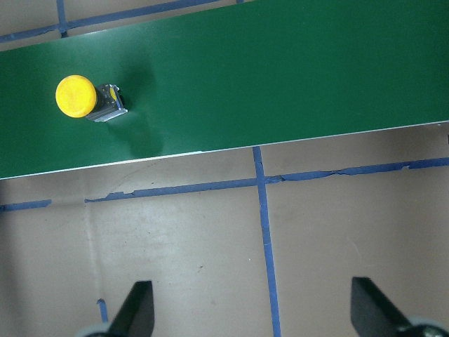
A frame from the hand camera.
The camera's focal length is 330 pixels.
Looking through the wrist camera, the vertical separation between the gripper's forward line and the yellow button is 4.4 inches up.
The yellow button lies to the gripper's left.
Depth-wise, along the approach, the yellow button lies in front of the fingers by 6.0 inches.
